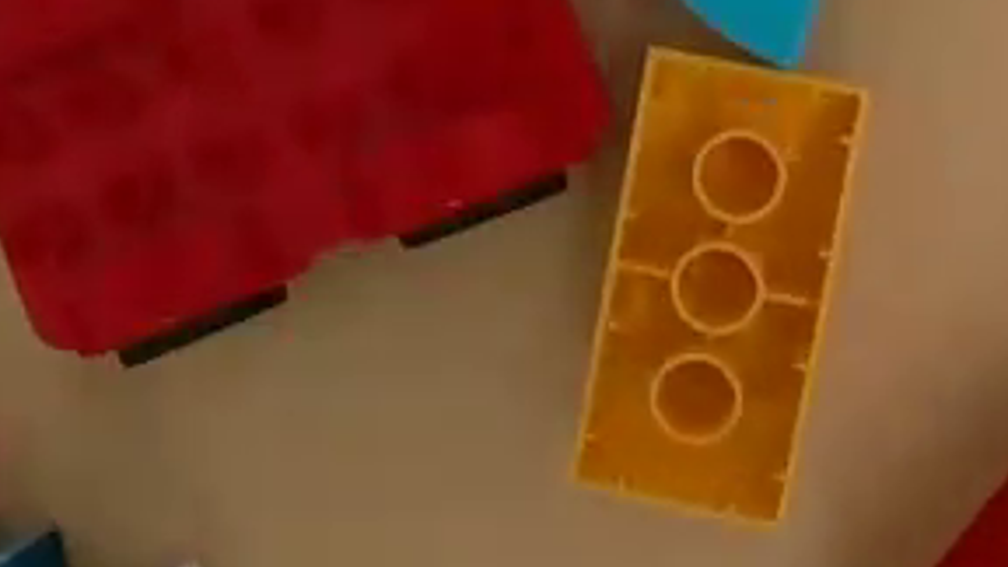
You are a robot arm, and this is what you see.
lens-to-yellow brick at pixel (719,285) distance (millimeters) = 199
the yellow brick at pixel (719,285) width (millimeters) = 33
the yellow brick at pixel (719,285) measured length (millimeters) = 65
